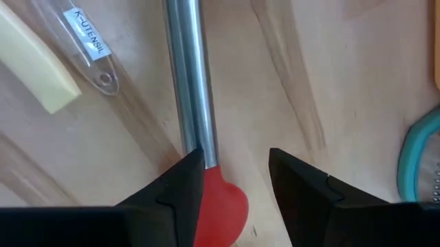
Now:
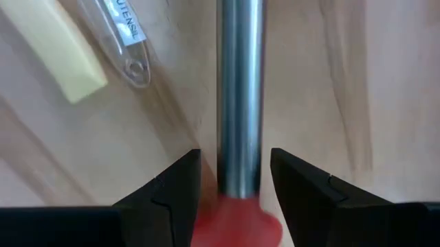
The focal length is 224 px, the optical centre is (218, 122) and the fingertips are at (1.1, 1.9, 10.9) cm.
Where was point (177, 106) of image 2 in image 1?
[146, 108]
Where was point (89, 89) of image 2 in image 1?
[65, 100]
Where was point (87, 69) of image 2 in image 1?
[62, 84]
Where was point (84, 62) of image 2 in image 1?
[59, 79]
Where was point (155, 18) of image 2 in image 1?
[117, 35]
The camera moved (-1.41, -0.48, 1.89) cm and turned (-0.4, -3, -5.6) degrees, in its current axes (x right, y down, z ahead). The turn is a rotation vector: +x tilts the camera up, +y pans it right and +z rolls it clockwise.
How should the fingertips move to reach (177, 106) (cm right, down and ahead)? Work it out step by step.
Match in image 1: (146, 108)
Lens distortion: small
Without the rotation = (146, 108) rotated by (0.4, 3, 5.6) degrees = (160, 100)
Disparity in x = 160 - 177 = -17 px
Pixels from centre = 160 - 218 = -58 px
Depth = (focal length * move right - pixels from centre * move ahead) / disparity = (224 * (-1.41) - (-58) * 1.89) / (-17) = (-315.84 - (-109.62)) / (-17) = -206.22 / (-17) = 12.1 cm
Right of the camera = (x - centre x) * depth / focal length = (177 - 218) * 12.1 / 224 = -2.2 cm
Down from the camera = (y - centre y) * depth / focal length = (106 - 122) * 12.1 / 224 = -0.9 cm
Offset = (right, down, depth) - fingertips = (-2.2, -0.9, 12.1) - (1.1, 1.9, 10.9) = (-3.3, -2.8, 1.2) cm
Between the fingers? no
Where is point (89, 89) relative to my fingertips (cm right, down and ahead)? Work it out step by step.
Match in image 1: (65, 100)
Lens distortion: small
Without the rotation = (65, 100) rotated by (0.4, 3, 5.6) degrees = (84, 85)
Disparity in x = 84 - 89 = -5 px, too small to triangulate
Estimated depth ~ 9.5 cm
Right of the camera = (x - centre x) * depth / focal length = (89 - 218) * 9.5 / 224 = -5.5 cm
Down from the camera = (y - centre y) * depth / focal length = (89 - 122) * 9.5 / 224 = -1.4 cm
Offset = (right, down, depth) - fingertips = (-5.5, -1.4, 9.5) - (1.1, 1.9, 10.9) = (-6.6, -3.3, -1.4) cm
Between the fingers? no
